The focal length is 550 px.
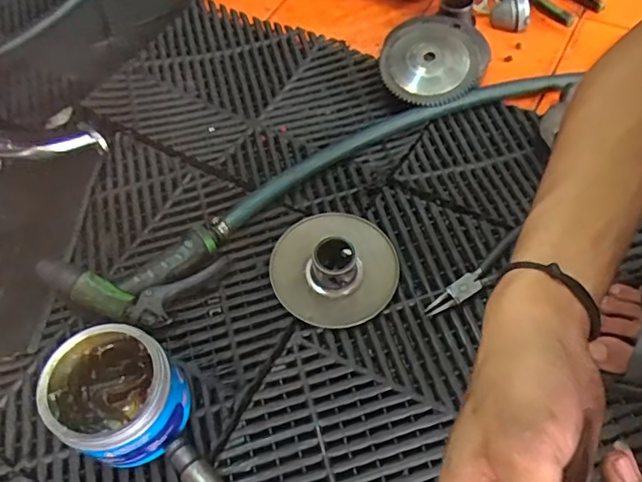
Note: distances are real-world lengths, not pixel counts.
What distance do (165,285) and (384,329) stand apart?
218 mm

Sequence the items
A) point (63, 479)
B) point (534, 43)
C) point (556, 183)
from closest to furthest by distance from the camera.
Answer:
point (556, 183)
point (63, 479)
point (534, 43)

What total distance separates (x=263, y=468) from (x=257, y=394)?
6.4 centimetres

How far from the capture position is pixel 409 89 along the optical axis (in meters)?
0.68

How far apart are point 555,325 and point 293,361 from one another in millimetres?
308

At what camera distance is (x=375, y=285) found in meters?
0.55

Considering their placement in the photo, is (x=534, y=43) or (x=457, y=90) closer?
(x=457, y=90)

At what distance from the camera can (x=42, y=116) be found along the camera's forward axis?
0.74 m

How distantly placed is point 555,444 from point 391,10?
2.315ft

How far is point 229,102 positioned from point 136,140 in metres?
0.13

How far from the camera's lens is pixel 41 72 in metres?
0.77

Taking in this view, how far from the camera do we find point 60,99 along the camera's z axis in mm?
750

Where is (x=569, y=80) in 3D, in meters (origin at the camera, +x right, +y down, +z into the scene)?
(0.295, -0.190, 0.653)

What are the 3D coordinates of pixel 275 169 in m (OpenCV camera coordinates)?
(-0.053, -0.084, 0.656)

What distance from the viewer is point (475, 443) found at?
0.686 feet

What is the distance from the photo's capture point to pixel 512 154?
2.063 ft

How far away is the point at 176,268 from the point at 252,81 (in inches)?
11.83

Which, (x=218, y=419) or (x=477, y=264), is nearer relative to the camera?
(x=218, y=419)

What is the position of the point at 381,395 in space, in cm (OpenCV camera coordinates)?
(5.5, 13.9, 48.5)

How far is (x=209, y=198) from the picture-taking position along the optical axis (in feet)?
2.04

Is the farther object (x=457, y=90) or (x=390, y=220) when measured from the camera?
(x=457, y=90)

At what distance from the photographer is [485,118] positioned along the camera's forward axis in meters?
0.66

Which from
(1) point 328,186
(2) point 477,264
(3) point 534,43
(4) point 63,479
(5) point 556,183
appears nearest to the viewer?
(5) point 556,183
